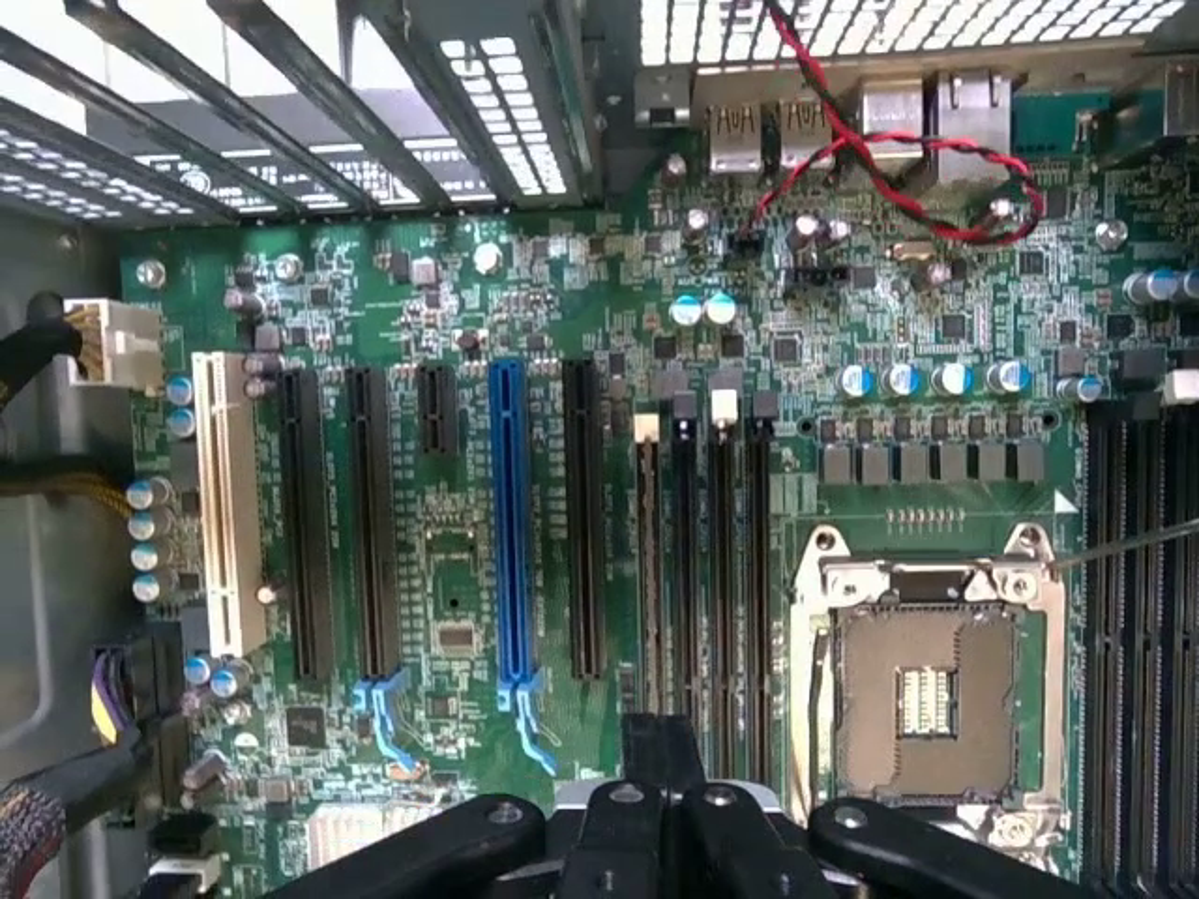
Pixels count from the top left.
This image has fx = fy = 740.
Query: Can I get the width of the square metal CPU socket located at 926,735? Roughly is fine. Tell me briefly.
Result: 5 cm
